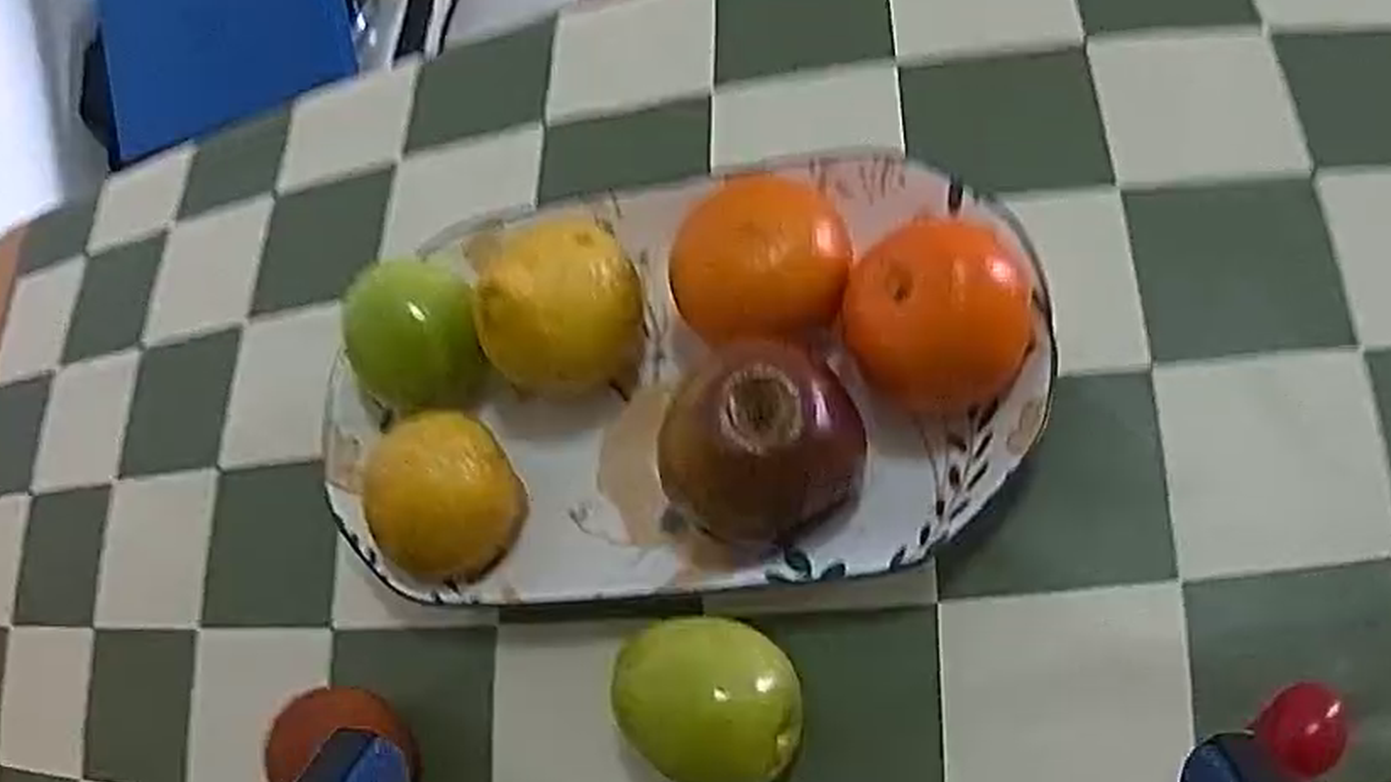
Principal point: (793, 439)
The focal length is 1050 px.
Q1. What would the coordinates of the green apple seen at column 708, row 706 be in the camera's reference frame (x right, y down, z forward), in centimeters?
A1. -2.4, 7.4, 30.1

